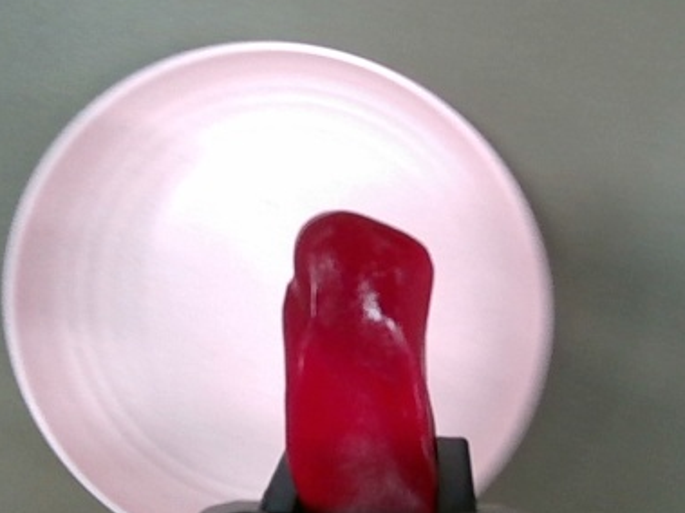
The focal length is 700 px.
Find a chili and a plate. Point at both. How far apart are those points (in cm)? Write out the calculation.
Chili: pixel (360, 342), depth ≈ 12.7 cm
Plate: pixel (147, 286), depth ≈ 27.2 cm
Gap across the image ≈ 9.6 cm
Depth gap = 27.2 - 12.7 = 14.5 cm
Straight-line distance = sqrt(gap across the image^2 + depth gap^2) = sqrt(9.6^2 + 14.5^2) = 17.4 cm
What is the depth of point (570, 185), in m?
0.28
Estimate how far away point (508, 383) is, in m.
0.27
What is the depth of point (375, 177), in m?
0.27
